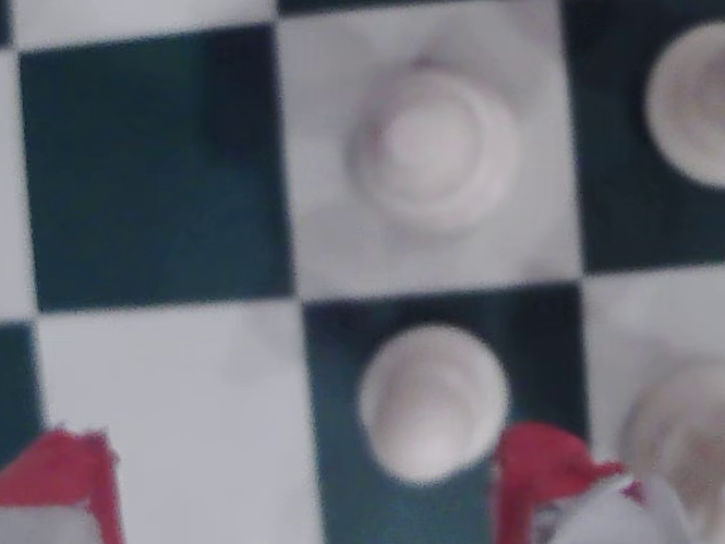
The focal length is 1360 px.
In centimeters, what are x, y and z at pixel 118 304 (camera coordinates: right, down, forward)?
(-3.3, 0.5, 18.1)

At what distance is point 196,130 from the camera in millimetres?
179

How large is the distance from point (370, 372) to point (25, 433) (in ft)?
0.165

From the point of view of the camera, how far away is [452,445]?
15.0 cm

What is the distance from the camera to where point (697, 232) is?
17.2cm

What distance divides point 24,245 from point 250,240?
0.106 feet

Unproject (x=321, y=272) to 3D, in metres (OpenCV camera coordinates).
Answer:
(-0.005, 0.000, 0.178)

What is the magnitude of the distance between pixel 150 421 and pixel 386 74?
0.057 metres

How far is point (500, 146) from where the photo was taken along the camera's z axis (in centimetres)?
16.9

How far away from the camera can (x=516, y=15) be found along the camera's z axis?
0.567 ft

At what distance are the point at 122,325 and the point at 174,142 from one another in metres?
0.026

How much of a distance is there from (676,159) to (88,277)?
0.080 meters

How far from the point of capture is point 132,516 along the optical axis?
0.183 metres

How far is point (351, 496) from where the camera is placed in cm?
17.9

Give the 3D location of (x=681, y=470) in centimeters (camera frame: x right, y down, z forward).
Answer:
(3.8, 2.4, 15.5)

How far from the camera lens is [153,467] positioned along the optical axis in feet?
0.598

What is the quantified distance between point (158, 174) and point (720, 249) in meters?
0.075

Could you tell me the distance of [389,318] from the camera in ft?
0.582
